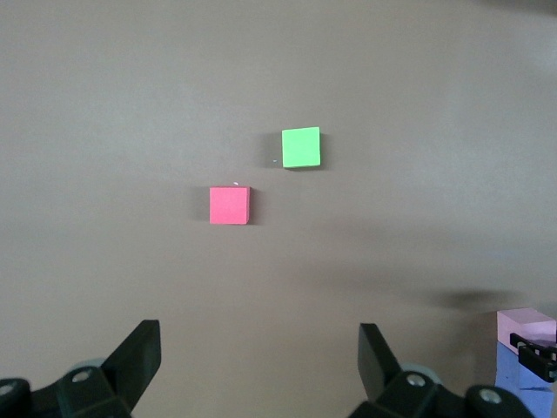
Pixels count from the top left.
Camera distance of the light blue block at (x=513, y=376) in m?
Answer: 0.598 meters
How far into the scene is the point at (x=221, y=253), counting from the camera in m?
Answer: 0.618 meters
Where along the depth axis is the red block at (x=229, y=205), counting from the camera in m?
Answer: 0.551 meters
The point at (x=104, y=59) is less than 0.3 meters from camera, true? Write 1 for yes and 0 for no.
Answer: 0
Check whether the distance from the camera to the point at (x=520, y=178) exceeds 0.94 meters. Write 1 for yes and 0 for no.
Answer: 0
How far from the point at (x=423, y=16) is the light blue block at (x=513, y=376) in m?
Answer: 0.654 meters
